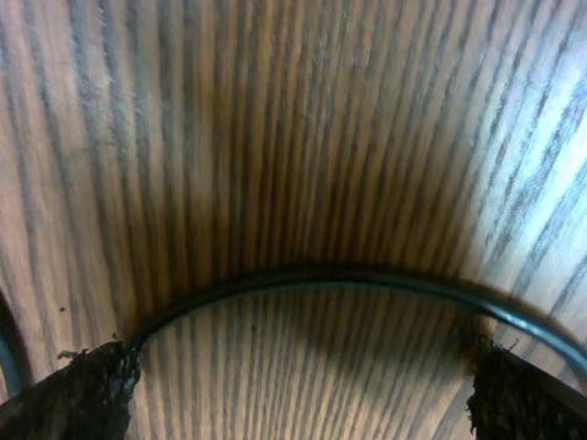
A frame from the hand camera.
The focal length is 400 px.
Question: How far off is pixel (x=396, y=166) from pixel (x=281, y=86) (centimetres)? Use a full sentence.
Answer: A string stretched from pixel (x=281, y=86) to pixel (x=396, y=166) would measure 2.6 cm.

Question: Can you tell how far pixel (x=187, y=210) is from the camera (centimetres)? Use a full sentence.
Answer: Seen from the camera, pixel (x=187, y=210) lies at a depth of 8.2 cm.

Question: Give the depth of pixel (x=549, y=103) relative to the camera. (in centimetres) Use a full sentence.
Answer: The camera is separated from pixel (x=549, y=103) by 6.6 cm.

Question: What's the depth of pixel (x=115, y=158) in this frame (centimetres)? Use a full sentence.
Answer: In camera coordinates, pixel (x=115, y=158) has a depth of 7.8 cm.

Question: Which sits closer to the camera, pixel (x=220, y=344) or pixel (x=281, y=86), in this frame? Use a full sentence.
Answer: Comparing how far pixel (x=220, y=344) and pixel (x=281, y=86) are from the camera, the nearer is pixel (x=281, y=86).

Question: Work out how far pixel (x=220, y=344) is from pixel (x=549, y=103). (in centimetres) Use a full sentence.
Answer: The segment joining pixel (x=220, y=344) and pixel (x=549, y=103) has a length of 8.7 cm.

